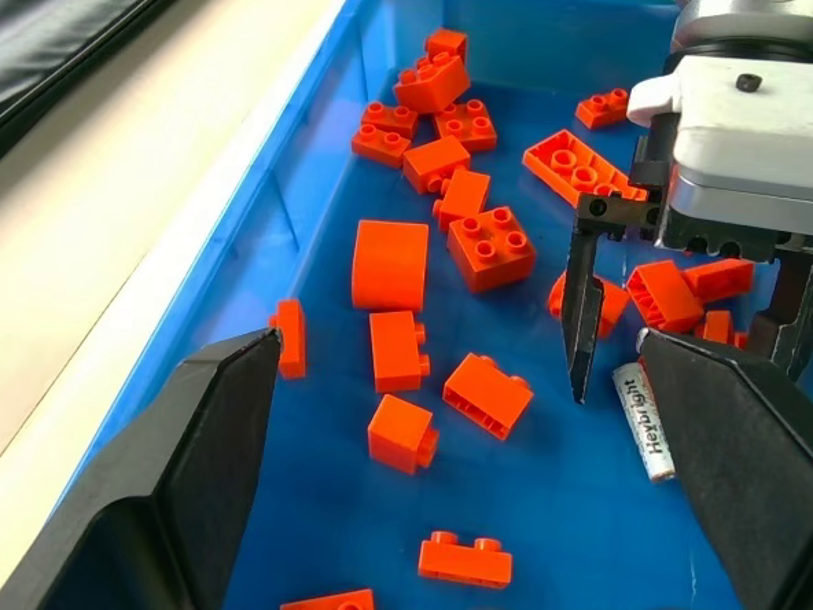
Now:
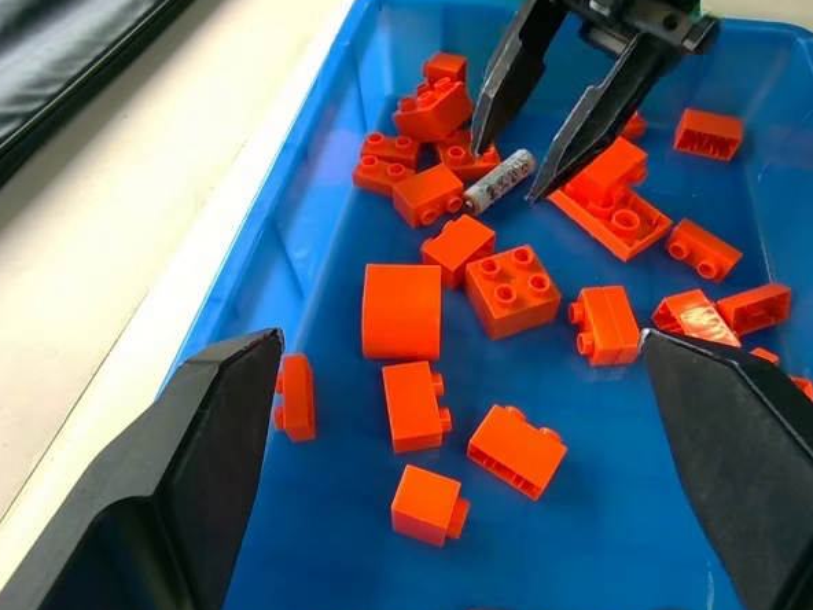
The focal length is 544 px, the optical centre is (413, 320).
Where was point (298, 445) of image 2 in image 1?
[289, 382]
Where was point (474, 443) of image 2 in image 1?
[449, 385]
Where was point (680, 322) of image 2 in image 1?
[650, 290]
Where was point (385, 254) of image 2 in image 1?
[378, 213]
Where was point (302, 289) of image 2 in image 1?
[298, 240]
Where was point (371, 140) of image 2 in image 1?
[371, 109]
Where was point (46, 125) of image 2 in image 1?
[65, 81]
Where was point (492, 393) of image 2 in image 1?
[469, 344]
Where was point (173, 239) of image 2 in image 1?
[181, 194]
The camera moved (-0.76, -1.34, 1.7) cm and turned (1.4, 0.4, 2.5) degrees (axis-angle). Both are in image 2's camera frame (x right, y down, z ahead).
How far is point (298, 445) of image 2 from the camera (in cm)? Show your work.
Match in image 1: (289, 382)
Lens distortion: small
With the camera's turn undone = (289, 382) rotated by (-1.4, -0.4, -2.5) degrees = (288, 401)
Disparity in y = 401 - 445 = -44 px
Pixels from centre = 401 - 320 = 81 px
Depth = (focal length * move down - pixels from centre * move ahead) / disparity = (544 * (-1.34) - 81 * 1.7) / (-44) = (-728.96 - 137.7) / (-44) = -866.66 / (-44) = 19.7 cm
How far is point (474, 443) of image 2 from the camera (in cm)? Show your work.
Match in image 1: (449, 385)
Lens distortion: small
With the camera's turn undone = (449, 385) rotated by (-1.4, -0.4, -2.5) degrees = (448, 397)
Disparity in y = 397 - 443 = -46 px
Pixels from centre = 397 - 320 = 77 px
Depth = (focal length * move down - pixels from centre * move ahead) / disparity = (544 * (-1.34) - 77 * 1.7) / (-46) = (-728.96 - 130.9) / (-46) = -859.86 / (-46) = 18.7 cm
